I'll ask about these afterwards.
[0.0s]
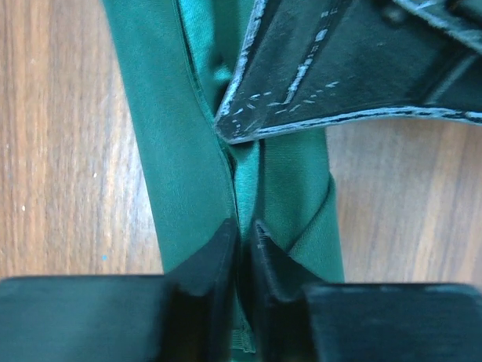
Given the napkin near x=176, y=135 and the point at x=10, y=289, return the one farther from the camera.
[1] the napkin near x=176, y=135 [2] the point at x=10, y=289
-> 1
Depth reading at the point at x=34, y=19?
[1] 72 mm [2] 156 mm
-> 2
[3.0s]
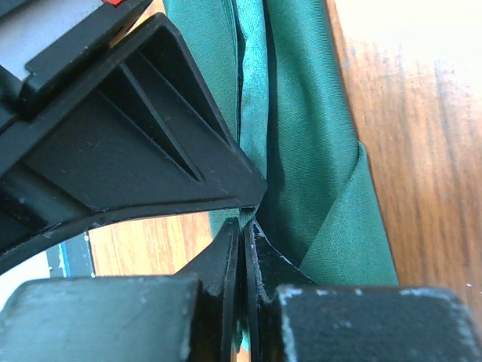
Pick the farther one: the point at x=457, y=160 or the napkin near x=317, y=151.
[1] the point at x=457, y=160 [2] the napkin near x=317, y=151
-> 2
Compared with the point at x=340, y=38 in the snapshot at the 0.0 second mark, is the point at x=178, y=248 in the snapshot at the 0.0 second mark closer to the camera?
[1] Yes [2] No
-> 2
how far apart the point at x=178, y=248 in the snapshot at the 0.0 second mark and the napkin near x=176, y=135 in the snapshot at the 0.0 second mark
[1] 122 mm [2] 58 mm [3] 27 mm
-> 2
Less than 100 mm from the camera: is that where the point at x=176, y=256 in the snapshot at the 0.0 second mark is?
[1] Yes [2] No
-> 2
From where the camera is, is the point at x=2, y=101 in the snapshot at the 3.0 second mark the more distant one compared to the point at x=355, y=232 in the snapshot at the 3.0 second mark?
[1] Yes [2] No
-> 2
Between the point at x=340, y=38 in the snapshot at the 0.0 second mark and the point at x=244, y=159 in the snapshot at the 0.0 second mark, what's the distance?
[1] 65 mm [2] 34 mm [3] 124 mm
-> 1
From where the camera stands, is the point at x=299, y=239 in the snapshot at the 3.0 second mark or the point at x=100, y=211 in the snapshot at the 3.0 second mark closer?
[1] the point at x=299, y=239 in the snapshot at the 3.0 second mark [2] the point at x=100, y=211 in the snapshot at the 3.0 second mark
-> 2
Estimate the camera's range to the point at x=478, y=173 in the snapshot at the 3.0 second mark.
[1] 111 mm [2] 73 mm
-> 1
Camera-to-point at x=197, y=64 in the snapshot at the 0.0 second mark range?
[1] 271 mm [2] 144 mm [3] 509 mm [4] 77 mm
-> 2
